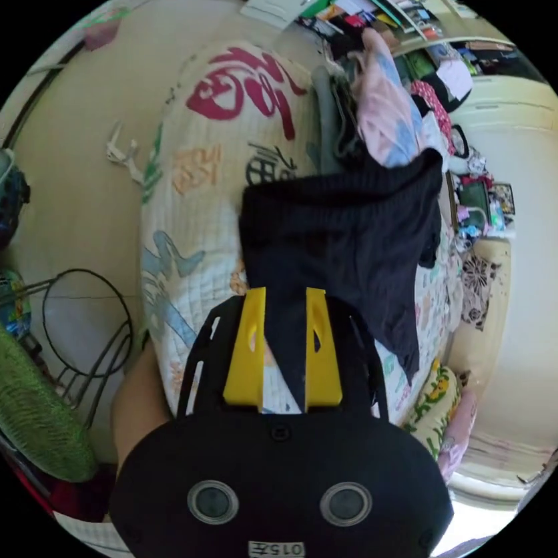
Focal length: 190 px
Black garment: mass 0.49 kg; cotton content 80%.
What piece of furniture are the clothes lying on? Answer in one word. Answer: Bed
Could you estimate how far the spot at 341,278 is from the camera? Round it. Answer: About 10 inches
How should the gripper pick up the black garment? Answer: Pinch the fabric and lift gently.
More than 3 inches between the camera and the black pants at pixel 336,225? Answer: Yes
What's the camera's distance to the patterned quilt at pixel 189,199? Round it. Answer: About 7 inches
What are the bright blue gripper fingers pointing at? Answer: The fingers are yellow; they point at black clothing.
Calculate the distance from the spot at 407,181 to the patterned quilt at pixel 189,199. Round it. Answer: About 11 inches
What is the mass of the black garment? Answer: The black garment has a mass of 0.49 kg.
